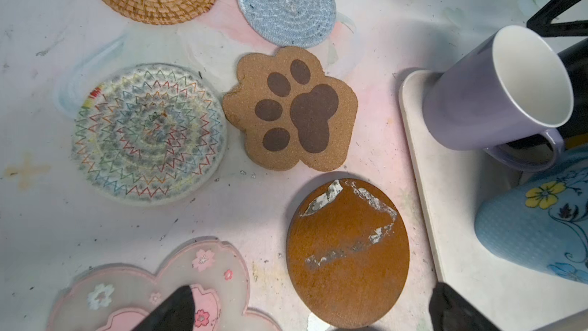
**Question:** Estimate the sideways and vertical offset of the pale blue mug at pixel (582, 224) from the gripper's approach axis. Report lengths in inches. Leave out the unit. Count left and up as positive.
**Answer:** (-7.2, -1.0)

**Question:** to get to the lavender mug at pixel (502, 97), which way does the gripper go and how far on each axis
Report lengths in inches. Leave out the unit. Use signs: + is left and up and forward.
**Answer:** (-5.9, 1.4, 4.9)

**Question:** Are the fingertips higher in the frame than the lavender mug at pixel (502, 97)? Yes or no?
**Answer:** no

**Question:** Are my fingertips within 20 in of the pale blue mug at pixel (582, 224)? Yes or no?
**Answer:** yes

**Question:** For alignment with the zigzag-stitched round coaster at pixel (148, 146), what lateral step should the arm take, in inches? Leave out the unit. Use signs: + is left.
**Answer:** 4.8

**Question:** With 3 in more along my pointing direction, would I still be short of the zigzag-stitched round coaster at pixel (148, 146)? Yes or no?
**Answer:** yes

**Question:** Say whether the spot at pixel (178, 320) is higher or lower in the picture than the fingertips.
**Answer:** lower

